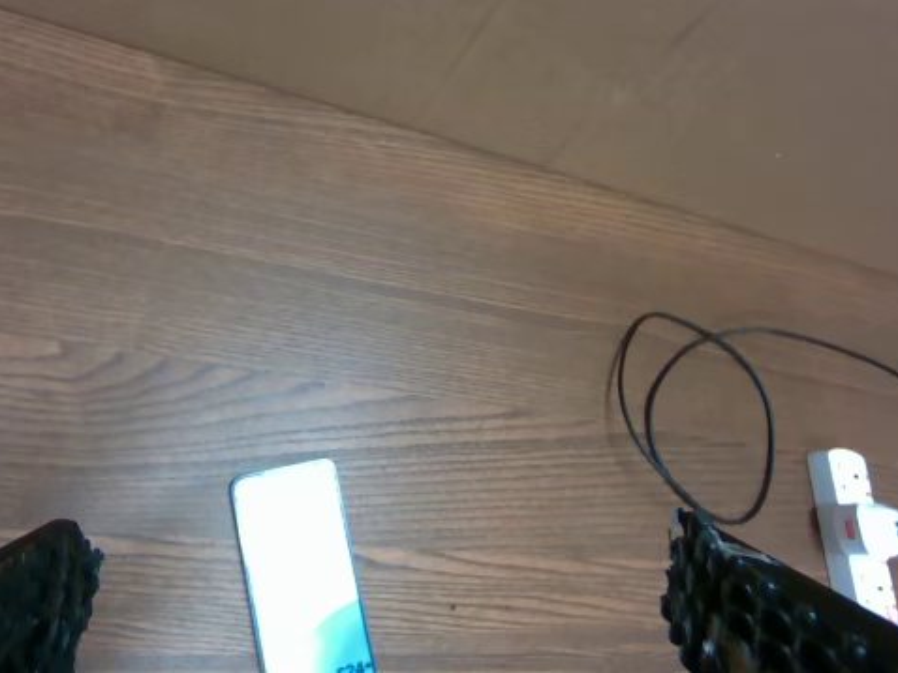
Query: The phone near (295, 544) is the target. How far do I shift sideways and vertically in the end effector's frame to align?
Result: left: 6.3 cm / down: 24.6 cm
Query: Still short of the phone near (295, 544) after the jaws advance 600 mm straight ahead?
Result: nope
